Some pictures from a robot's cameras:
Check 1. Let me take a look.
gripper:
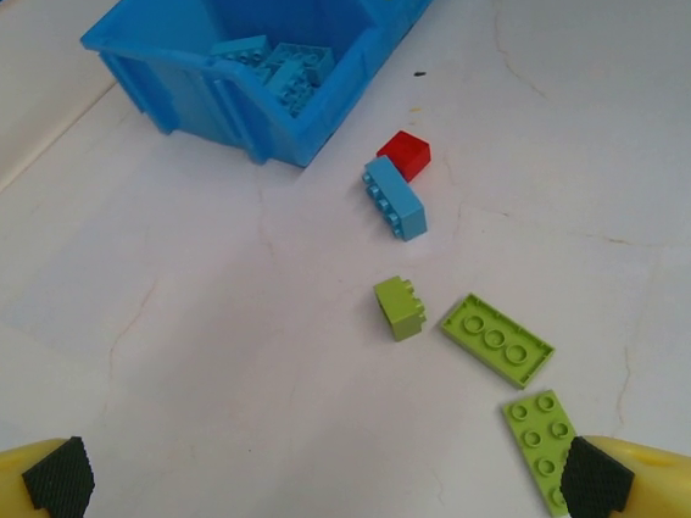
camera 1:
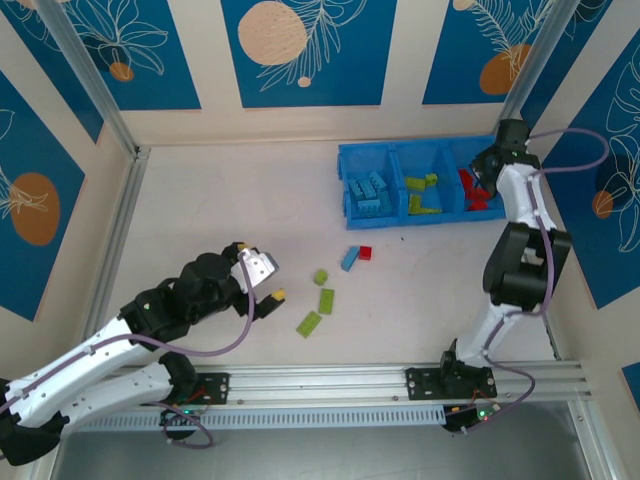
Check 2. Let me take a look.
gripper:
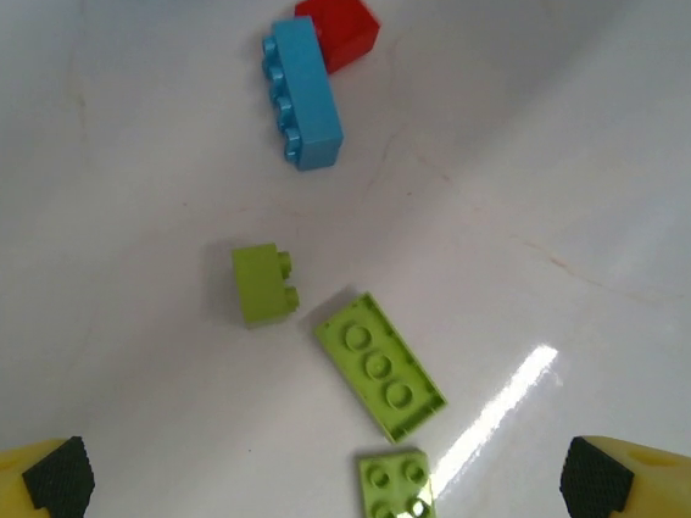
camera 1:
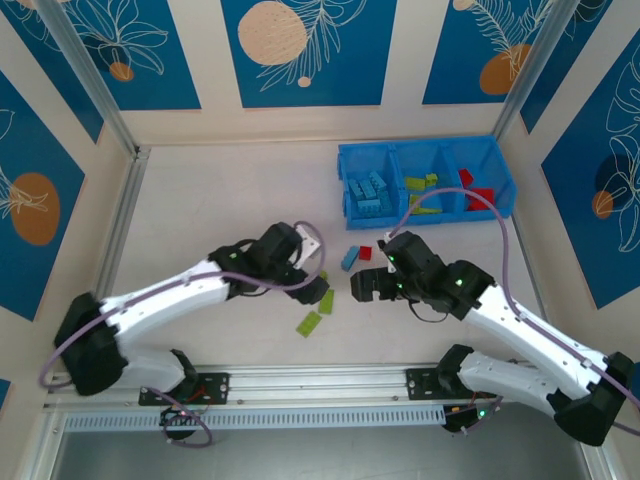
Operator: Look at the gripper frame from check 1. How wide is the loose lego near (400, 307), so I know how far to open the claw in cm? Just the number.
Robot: 2.6
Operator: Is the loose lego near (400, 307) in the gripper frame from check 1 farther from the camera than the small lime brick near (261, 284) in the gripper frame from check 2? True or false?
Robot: true
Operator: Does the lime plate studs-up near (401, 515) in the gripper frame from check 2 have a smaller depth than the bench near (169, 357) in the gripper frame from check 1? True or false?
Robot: true
